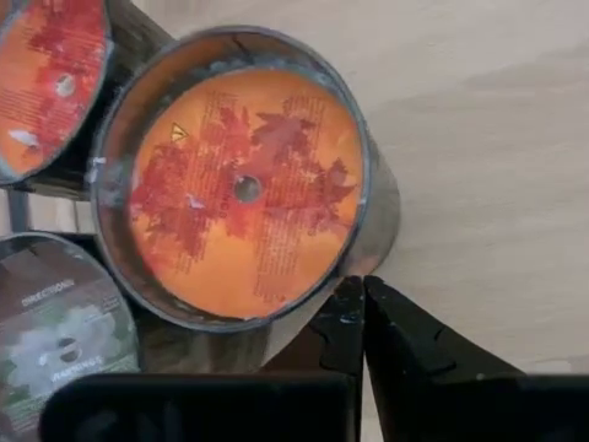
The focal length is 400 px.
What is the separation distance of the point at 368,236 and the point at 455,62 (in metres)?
0.11

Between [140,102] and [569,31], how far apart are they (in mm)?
164

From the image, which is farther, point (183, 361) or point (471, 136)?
point (471, 136)

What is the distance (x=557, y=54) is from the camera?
153 mm

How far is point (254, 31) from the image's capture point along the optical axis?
10.3cm

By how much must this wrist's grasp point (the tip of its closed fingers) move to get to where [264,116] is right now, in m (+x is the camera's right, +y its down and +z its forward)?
(-0.026, -0.049, 0.005)

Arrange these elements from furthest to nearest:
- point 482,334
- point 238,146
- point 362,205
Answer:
point 482,334 → point 238,146 → point 362,205

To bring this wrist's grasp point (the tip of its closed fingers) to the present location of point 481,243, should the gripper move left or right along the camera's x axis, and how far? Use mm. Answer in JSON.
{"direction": "right", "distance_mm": 58}

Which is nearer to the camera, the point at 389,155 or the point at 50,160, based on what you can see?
the point at 50,160

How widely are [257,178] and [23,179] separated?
0.220 feet

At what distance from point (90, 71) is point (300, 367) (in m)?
0.13

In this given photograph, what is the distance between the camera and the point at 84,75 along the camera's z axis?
0.14m

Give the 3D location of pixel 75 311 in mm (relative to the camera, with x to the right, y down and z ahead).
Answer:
(-68, 28, 128)

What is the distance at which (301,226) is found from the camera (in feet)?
0.35

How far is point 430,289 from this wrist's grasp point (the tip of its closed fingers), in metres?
0.07

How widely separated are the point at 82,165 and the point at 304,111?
0.222 feet

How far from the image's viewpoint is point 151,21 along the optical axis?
5.61 inches

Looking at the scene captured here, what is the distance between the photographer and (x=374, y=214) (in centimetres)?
10.2

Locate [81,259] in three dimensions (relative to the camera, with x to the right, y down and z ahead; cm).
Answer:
(-6.5, 1.2, 12.5)

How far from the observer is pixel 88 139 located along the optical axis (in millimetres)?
117

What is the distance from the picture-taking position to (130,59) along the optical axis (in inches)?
4.72

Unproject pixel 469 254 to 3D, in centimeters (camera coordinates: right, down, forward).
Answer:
(7.2, 1.4, 15.8)

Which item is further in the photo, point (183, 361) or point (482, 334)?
point (482, 334)

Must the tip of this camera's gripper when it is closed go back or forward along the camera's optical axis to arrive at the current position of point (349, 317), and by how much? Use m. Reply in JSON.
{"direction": "back", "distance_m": 0.031}

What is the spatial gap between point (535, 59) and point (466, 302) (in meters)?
0.10

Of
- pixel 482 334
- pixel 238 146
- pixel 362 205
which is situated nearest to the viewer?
pixel 362 205

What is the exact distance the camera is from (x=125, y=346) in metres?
0.12
